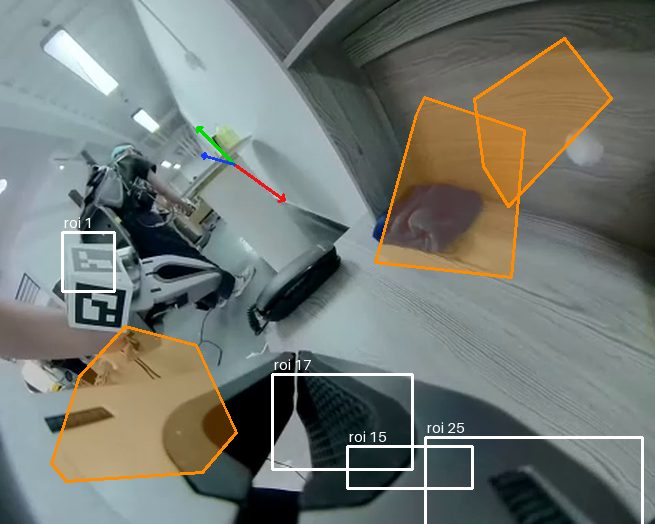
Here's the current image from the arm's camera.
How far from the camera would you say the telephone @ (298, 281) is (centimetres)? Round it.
37 cm
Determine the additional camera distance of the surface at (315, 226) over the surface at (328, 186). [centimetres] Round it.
56 cm
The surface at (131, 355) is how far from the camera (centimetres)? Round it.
20 cm
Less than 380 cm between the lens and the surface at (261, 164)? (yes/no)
yes
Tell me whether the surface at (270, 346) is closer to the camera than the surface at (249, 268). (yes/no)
yes
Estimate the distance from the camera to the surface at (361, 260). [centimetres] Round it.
39 cm
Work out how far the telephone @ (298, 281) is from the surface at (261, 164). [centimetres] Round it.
150 cm
